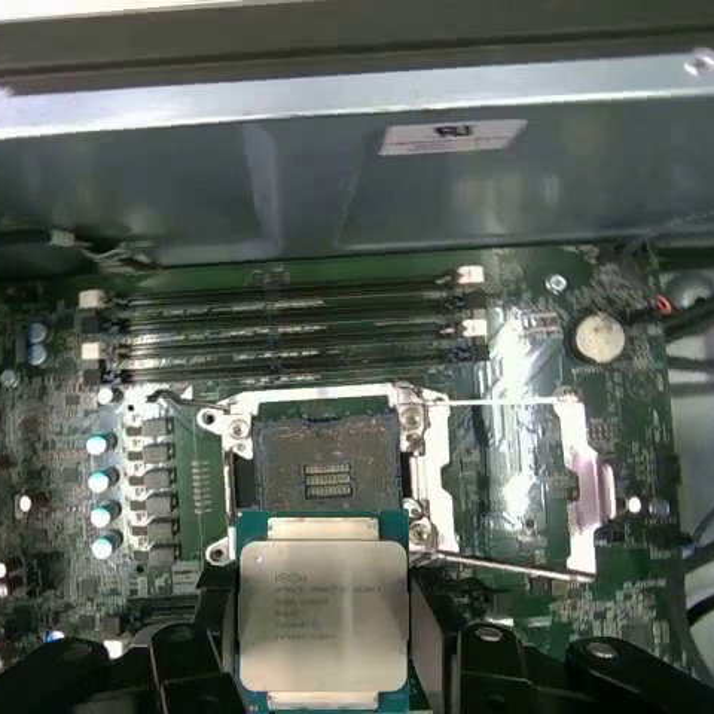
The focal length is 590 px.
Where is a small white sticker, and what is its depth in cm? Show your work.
Location: (455, 139)
Edge pixels: (383, 141), (518, 133)
Size in the image = sqrt((518 - 383)**2 + (141 - 133)**2) = 135 px
Real size ~ 3.1 cm
Depth = focal length * real size / size in the image = 590 * 3.1 / 135 = 13.5 cm
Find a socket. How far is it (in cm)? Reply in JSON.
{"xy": [327, 466], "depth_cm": 23.9}
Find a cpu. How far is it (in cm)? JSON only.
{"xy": [322, 619], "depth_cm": 14.6}
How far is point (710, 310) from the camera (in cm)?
25.2
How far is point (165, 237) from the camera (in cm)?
21.5
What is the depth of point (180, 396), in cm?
24.5
